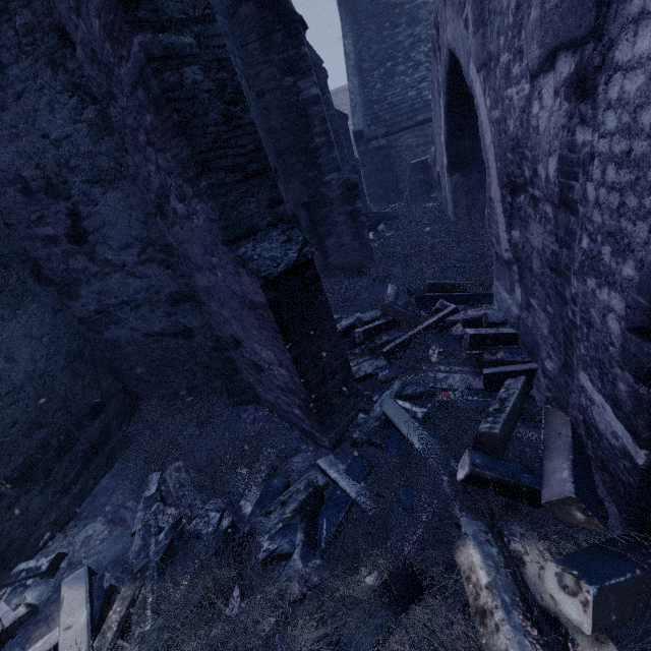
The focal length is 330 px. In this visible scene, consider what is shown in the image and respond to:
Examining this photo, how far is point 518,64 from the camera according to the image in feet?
8.06

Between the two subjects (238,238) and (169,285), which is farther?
(169,285)

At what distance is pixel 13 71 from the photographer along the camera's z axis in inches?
121

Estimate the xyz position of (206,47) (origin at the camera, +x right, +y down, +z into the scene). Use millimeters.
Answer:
(-855, -2008, 2350)

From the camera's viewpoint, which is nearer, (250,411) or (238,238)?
(238,238)

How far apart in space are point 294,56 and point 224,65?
4778 mm

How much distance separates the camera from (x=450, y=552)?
224 centimetres

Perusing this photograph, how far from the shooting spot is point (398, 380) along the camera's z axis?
13.3 ft

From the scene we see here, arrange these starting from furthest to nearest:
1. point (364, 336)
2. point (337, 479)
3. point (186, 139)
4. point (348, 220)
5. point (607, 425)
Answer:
point (348, 220), point (364, 336), point (337, 479), point (186, 139), point (607, 425)

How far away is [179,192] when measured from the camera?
2.90m

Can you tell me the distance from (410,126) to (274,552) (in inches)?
593

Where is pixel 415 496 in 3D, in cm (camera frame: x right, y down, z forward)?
(72, 136, 259)

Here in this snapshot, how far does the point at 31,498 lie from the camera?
3.55 m

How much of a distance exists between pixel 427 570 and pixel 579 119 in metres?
2.90

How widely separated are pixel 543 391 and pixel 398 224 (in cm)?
781

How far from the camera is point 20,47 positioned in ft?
9.74

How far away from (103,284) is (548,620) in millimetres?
5143

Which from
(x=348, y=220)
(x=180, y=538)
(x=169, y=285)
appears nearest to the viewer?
(x=180, y=538)

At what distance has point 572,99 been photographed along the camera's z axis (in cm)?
182

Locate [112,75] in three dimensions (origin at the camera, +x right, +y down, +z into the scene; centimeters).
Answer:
(-173, -202, 264)

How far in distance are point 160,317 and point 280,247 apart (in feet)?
7.85

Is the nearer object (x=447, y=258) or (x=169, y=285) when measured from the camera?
(x=169, y=285)

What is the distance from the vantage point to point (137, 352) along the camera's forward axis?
4.66m
